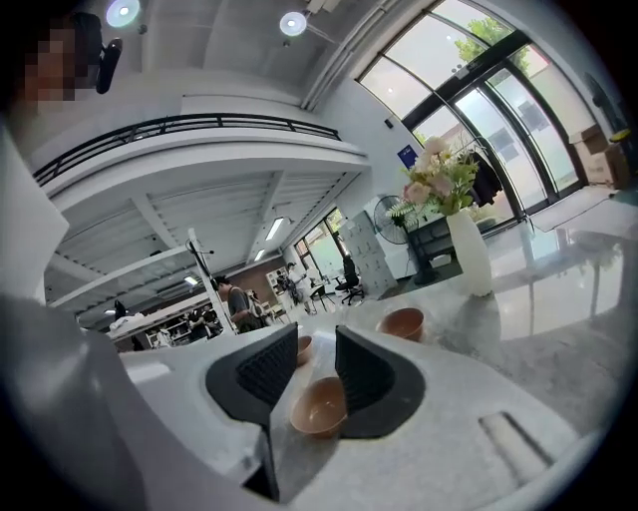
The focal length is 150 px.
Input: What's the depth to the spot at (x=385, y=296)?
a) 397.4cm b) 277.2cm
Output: b)
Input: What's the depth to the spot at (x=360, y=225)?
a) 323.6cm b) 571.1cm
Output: a)
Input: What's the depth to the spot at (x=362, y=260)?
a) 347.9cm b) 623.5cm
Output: a)
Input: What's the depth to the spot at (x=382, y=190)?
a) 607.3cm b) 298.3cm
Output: b)
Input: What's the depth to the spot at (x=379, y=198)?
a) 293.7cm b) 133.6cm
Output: a)
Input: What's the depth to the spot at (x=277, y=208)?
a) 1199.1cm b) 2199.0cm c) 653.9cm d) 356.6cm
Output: d)
